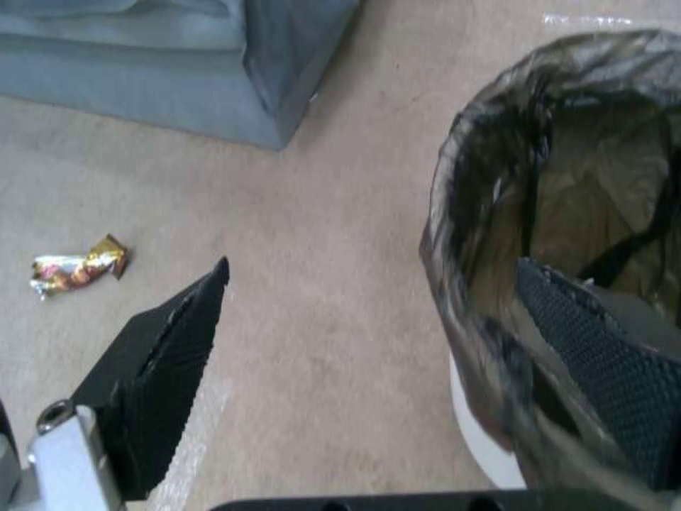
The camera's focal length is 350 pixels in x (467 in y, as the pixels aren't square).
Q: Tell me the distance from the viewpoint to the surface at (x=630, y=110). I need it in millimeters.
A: 280
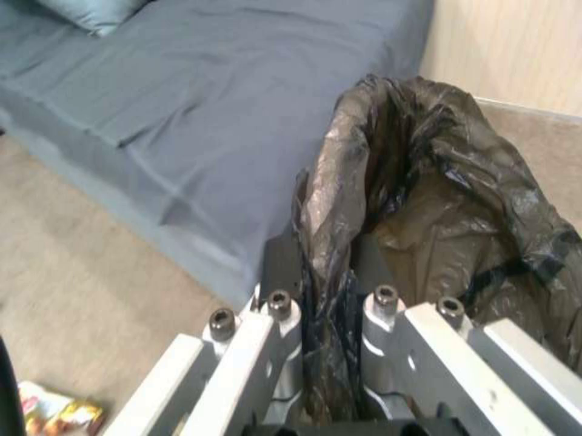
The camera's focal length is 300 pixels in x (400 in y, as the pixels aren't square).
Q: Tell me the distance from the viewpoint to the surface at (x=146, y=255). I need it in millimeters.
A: 757
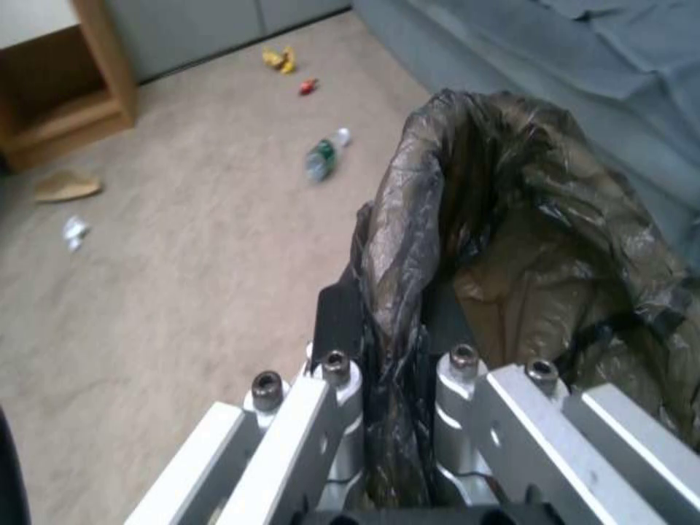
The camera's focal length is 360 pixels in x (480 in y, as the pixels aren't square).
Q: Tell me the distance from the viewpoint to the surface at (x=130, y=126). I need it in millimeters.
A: 1240
